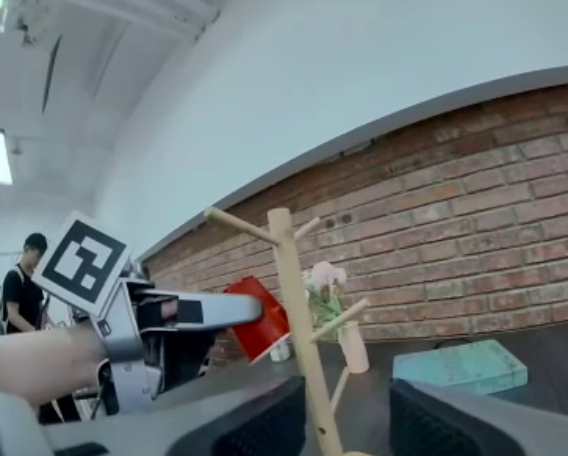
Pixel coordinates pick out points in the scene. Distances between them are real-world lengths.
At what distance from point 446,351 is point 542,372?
0.691 feet

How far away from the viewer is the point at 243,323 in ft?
0.653

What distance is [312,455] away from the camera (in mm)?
256

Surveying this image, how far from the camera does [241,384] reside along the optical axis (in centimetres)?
59.8

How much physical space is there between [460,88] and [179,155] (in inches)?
56.84

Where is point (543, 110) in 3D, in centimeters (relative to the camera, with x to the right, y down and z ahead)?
(69.6, -38.2, 39.0)

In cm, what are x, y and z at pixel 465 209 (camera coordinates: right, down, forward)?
(50.6, -7.0, 54.3)

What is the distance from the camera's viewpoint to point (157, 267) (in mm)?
1972

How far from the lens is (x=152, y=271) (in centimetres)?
206.3

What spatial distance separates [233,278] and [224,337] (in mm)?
373

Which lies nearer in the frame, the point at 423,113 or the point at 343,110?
the point at 423,113

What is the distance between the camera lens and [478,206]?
1.702 feet

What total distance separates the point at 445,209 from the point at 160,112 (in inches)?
81.46

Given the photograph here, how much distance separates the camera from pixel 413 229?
25.30 inches

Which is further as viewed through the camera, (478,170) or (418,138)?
(418,138)

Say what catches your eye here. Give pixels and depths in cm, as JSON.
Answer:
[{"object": "mug tree", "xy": [309, 358], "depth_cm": 19.4}, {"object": "red cup", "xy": [263, 334], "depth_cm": 20.6}]

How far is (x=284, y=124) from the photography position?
2.812ft

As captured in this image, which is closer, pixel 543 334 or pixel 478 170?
pixel 543 334
